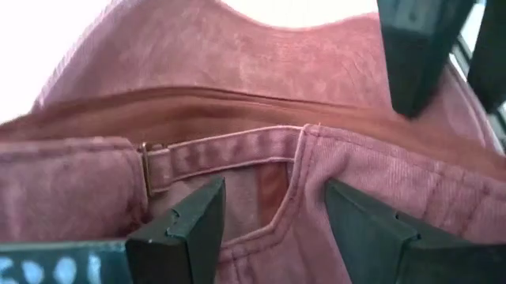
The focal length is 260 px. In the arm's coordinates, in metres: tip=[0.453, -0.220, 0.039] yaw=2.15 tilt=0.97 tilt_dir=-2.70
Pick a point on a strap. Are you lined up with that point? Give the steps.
Strap: at (222, 154)
Where the gripper would land if lowered vertically: (276, 193)
Gap right in the image: about -0.025 m
Gap up in the image: about 0.017 m
Image right, in the arm's axes = (cos(yaw), sin(yaw)) = (cos(2.15), sin(2.15)) = (-0.547, 0.837)
Image up, in the arm's axes = (-sin(yaw), cos(yaw)) = (-0.837, -0.547)
Move = gap right * image right + gap up * image up = -0.025 * (-0.547, 0.837) + 0.017 * (-0.837, -0.547) = (-0.001, -0.030) m
Goal = tip + move = (0.453, -0.220) + (-0.001, -0.030) = (0.452, -0.250) m
Distance to move = sqrt((-0.001)^2 + (-0.030)^2) = 0.030 m
Lined up (within 0.02 m)? 0.030 >= 0.02, so no
